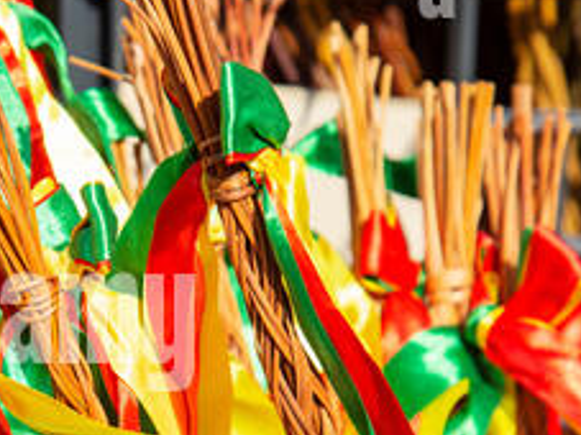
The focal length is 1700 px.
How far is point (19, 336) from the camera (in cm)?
64.0
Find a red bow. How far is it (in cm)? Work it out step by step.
Position in the image: (392, 280)
Edge pixels: (374, 211), (405, 341)
Span in the image = sqrt((405 - 374)^2 + (341 - 211)^2) = 134 px
Actual span ≈ 6.0 cm
Depth = focal length * actual span / span in the image = 1700 * 6.0 / 134 = 76.1 cm
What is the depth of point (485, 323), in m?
0.738
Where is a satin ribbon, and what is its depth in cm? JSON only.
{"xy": [339, 336], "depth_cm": 62.3}
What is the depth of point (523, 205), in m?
0.785
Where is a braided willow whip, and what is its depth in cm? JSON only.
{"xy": [70, 372], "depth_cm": 63.5}
